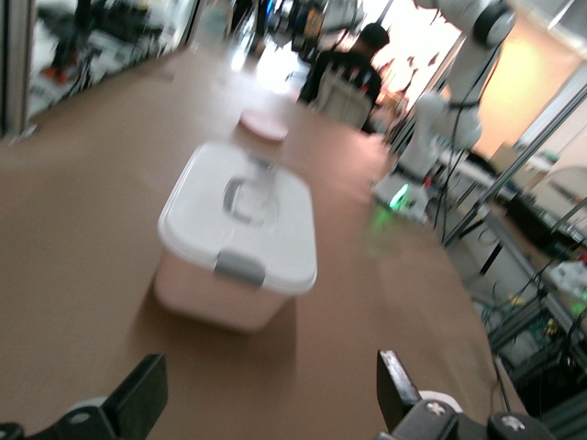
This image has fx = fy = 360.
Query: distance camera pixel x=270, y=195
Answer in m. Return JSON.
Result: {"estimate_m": 0.634}
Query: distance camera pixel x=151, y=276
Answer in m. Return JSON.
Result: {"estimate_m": 0.576}
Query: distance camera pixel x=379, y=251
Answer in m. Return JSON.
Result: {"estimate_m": 1.002}
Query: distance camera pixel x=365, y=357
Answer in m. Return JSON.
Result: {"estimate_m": 0.660}
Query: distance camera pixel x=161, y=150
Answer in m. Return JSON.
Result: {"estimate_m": 0.875}
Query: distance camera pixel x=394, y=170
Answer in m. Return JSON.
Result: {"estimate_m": 1.290}
